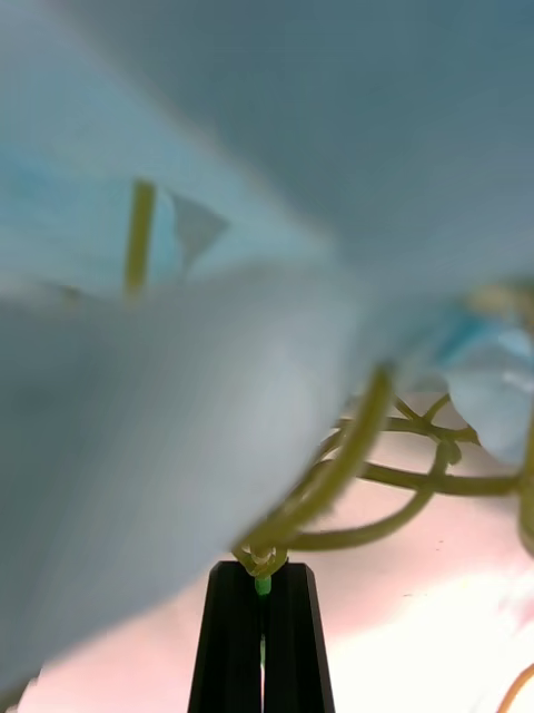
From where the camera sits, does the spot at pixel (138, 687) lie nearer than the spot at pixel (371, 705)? Yes
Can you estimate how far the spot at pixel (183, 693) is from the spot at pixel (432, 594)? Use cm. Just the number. 10
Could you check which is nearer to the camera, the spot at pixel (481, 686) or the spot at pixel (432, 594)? spot at pixel (432, 594)
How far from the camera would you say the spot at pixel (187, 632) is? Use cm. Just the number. 14
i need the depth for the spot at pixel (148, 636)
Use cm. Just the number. 13
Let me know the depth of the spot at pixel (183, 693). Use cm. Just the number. 15
